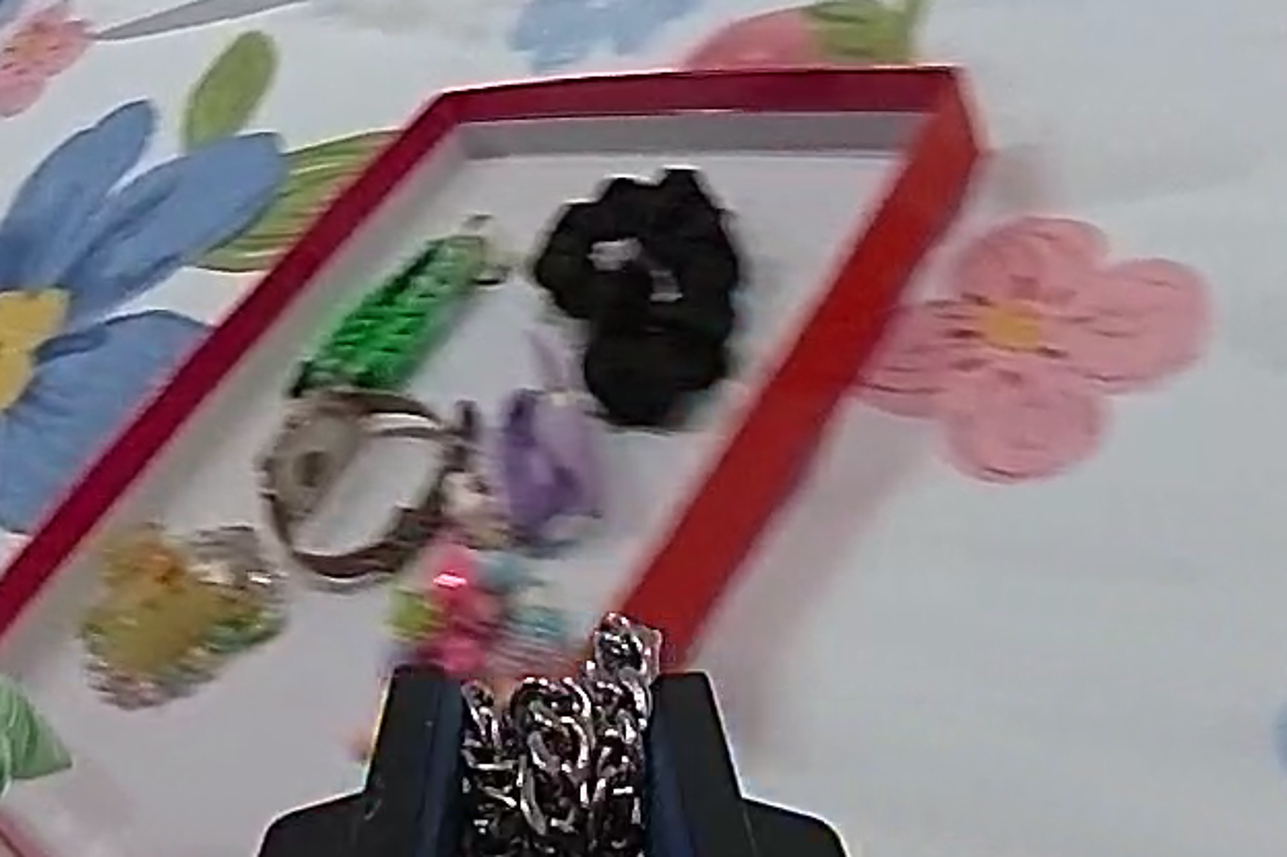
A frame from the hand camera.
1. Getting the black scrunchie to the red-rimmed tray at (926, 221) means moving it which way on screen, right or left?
right
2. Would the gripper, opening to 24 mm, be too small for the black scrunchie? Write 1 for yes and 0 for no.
1
